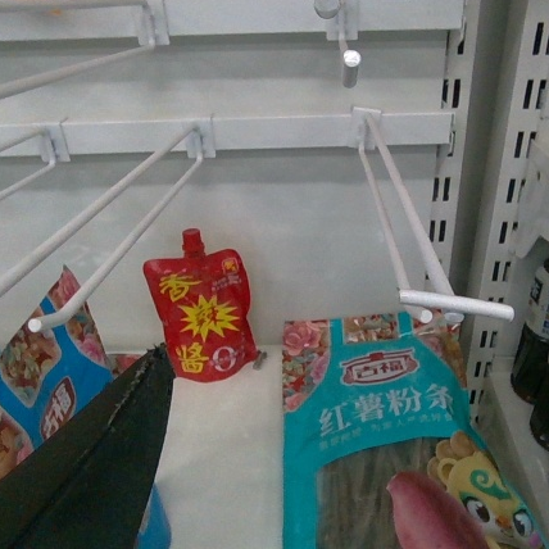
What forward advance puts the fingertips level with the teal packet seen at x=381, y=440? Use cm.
21.8 cm.
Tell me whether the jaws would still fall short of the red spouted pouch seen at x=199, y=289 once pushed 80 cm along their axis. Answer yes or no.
No.
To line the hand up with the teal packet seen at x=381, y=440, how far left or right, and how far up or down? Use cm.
Right: 3.2 cm, down: 28.7 cm.
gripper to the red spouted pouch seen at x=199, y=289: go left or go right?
Left.
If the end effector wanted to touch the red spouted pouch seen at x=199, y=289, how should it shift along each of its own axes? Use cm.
Left: 14.3 cm, down: 22.6 cm, forward: 35.6 cm.
